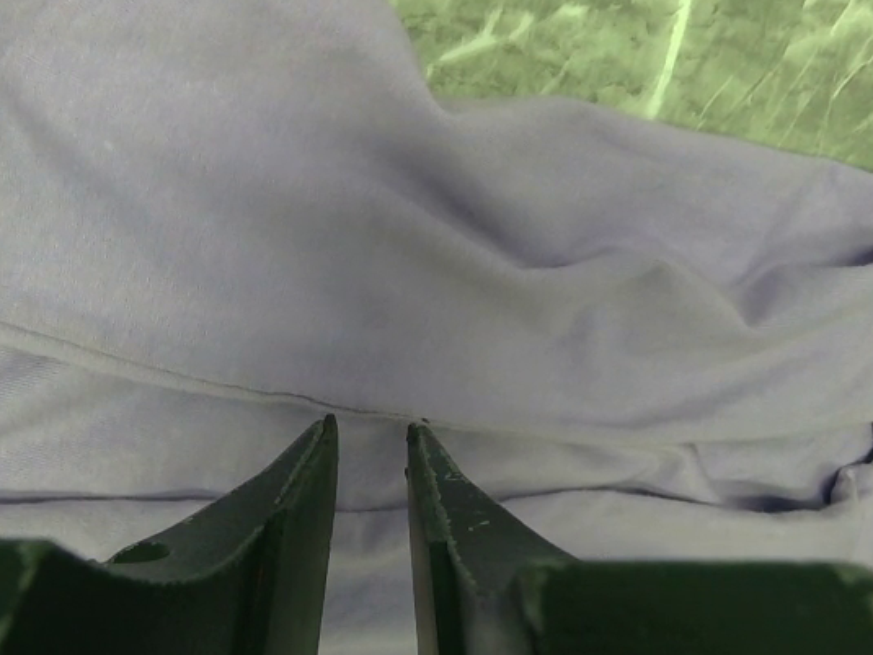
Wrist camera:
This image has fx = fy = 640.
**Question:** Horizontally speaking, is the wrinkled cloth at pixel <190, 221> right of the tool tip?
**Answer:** no

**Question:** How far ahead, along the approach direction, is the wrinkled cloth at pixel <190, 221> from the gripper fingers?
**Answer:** approx. 36 millimeters

